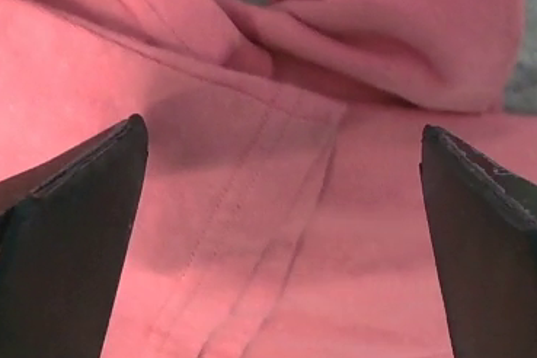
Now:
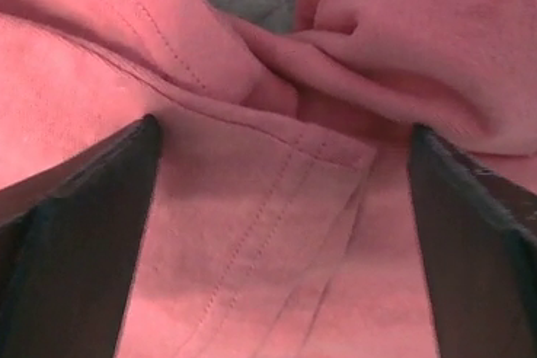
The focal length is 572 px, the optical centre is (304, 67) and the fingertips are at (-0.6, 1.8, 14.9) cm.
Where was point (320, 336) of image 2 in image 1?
[295, 289]
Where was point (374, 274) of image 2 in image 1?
[345, 225]
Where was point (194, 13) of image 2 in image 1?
out of view
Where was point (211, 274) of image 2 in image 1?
[193, 230]
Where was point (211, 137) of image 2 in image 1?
[194, 97]
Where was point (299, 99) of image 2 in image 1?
[274, 63]
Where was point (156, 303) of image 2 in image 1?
[139, 263]
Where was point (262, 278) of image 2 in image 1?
[241, 232]
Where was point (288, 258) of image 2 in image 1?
[265, 211]
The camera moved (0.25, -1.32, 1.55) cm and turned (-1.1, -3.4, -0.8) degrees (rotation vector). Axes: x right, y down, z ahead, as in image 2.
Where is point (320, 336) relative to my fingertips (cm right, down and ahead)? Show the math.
In image 1: (295, 289)
Lens distortion: small
Without the rotation = (295, 289) rotated by (1.1, 3.4, 0.8) degrees = (326, 277)
Shift in y = 277 − 336 = -59 px
Pixels from centre = 277 − 67 = 210 px
Depth = (focal length × move down − pixels from centre × move ahead) / shift = (572 × (-1.32) − 210 × 1.55) / (-59) = (-755.04 − 325.5) / (-59) = -1080.54 / (-59) = 18.3 cm
Right of the camera = (x − centre x) × depth / focal length = (320 − 304) × 18.3 / 572 = 0.5 cm
Down from the camera = (y − centre y) × depth / focal length = (336 − 67) × 18.3 / 572 = 8.6 cm
Offset = (right, down, depth) − fingertips = (0.5, 8.6, 18.3) − (-0.6, 1.8, 14.9) = (1.1, 6.8, 3.4) cm
Between the fingers? no
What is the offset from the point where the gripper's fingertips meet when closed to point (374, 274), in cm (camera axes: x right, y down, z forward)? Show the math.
In image 1: (345, 225)
Lens distortion: small
Without the rotation = (345, 225) rotated by (1.1, 3.4, 0.8) degrees = (377, 215)
Shift in y = 215 − 274 = -59 px
Pixels from centre = 215 − 67 = 148 px
Depth = (focal length × move down − pixels from centre × move ahead) / shift = (572 × (-1.32) − 148 × 1.55) / (-59) = (-755.04 − 229.4) / (-59) = -984.44 / (-59) = 16.7 cm
Right of the camera = (x − centre x) × depth / focal length = (374 − 304) × 16.7 / 572 = 2.0 cm
Down from the camera = (y − centre y) × depth / focal length = (274 − 67) × 16.7 / 572 = 6.0 cm
Offset = (right, down, depth) − fingertips = (2.0, 6.0, 16.7) − (-0.6, 1.8, 14.9) = (2.6, 4.2, 1.8) cm
Between the fingers? no
